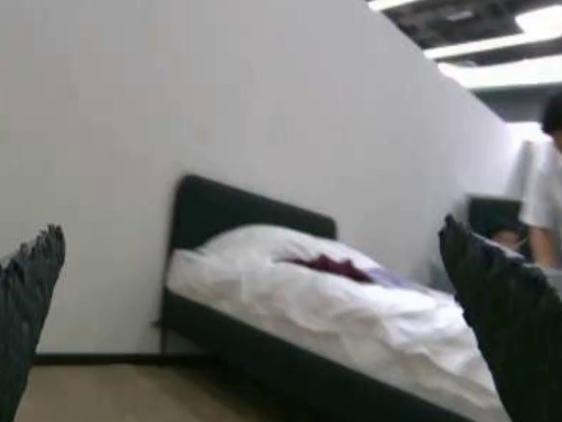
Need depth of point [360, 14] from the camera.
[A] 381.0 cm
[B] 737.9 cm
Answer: [A]
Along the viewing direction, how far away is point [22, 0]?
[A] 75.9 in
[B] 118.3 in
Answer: [A]
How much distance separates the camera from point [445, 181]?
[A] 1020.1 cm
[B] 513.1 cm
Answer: [B]
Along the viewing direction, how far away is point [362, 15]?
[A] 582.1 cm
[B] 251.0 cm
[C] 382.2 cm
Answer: [C]
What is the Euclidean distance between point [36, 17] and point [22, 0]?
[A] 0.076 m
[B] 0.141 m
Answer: [A]
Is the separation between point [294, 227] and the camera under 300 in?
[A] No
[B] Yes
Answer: [B]
